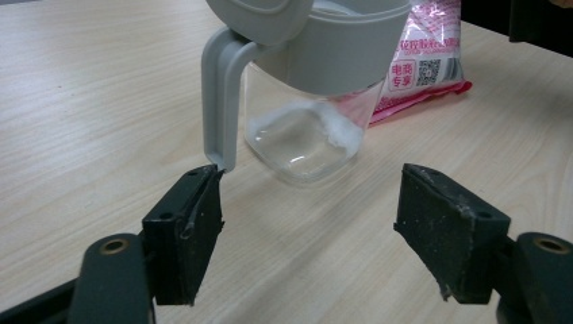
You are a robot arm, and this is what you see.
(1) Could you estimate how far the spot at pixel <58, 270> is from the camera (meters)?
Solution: I'd say 0.139 metres.
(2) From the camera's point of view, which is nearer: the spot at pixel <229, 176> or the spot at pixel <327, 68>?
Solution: The spot at pixel <327, 68> is in front.
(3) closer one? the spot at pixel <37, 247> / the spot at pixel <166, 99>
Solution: The nearer one is the spot at pixel <37, 247>.
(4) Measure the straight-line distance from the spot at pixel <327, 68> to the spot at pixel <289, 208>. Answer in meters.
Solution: Approximately 0.085 metres.
